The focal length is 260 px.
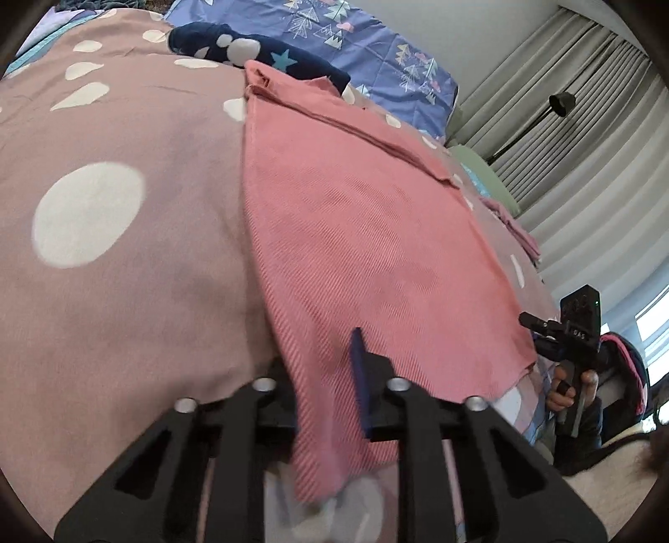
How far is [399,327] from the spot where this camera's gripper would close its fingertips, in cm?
4.9

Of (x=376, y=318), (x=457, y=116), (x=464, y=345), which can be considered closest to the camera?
(x=376, y=318)

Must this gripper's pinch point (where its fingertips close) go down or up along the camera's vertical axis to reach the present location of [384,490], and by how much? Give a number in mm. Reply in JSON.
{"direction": "down", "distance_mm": 67}

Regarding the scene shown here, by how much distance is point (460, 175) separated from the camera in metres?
0.874

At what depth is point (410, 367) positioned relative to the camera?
0.142m

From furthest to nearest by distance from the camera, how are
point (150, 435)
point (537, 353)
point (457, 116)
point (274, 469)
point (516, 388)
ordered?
point (457, 116), point (537, 353), point (516, 388), point (274, 469), point (150, 435)

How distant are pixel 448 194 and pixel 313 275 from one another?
357 mm

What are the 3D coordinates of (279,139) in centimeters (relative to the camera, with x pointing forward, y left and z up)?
(20.4, 4.5, 11.7)

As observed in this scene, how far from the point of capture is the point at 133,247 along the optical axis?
94 mm

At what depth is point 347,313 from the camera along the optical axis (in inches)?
5.21

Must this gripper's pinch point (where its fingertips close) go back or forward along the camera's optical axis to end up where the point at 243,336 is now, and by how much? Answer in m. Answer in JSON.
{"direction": "back", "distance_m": 0.023}

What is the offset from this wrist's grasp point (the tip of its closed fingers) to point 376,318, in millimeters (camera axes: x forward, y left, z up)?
(13, -26, 8)

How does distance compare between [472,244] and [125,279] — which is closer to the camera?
[125,279]

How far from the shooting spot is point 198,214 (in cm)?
12.4

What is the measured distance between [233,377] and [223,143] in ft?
0.539

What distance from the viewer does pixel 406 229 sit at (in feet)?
0.749

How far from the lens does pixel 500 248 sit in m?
0.410

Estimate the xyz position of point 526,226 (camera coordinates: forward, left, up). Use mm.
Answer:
(1073, -1047, 241)

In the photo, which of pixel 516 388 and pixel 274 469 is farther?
pixel 516 388

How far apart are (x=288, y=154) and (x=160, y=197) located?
113 millimetres

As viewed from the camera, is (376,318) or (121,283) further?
(376,318)

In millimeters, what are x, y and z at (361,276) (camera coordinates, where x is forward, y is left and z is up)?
(154, -18, -3)

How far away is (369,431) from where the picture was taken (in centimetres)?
6.6

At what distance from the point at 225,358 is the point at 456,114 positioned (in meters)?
1.717

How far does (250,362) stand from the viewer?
103 mm

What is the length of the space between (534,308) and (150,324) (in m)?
0.566

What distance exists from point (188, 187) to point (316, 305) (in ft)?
0.333
